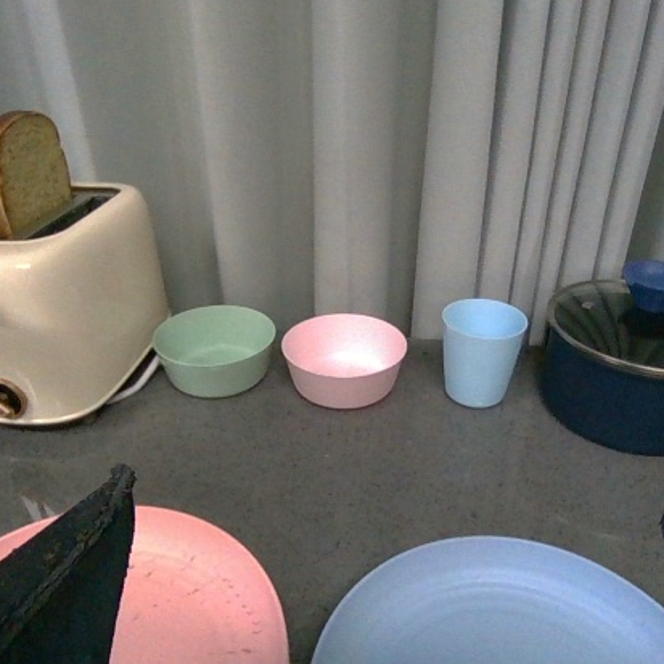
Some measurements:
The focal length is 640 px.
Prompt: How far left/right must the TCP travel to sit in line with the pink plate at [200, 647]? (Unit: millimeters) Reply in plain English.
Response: Should be 90 mm left.

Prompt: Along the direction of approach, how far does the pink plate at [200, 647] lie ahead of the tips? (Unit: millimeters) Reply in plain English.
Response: The pink plate at [200, 647]: 157 mm.

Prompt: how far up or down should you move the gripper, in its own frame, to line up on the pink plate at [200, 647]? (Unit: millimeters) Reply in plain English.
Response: Go 260 mm down.

